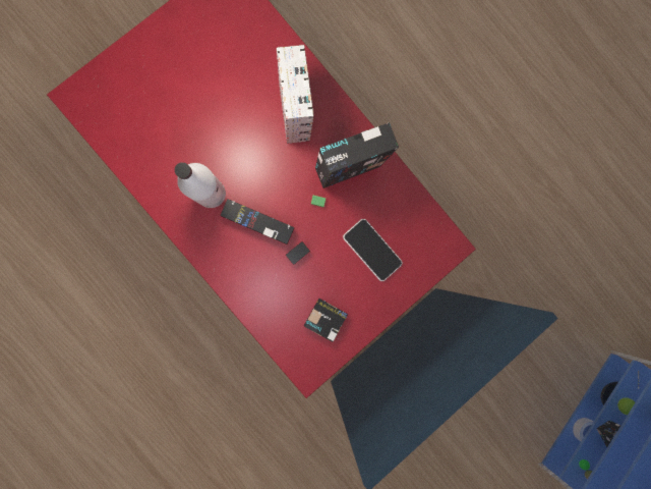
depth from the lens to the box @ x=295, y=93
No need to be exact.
97 cm.

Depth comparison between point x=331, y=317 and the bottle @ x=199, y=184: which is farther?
Point x=331, y=317.

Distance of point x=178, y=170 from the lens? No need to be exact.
85 cm.

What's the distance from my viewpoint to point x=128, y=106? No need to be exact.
115 cm.

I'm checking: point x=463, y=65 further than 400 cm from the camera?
No.

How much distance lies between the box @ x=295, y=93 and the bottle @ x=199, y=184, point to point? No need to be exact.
28 cm.

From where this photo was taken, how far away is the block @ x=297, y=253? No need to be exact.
115 cm.

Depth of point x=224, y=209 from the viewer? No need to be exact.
112 cm.

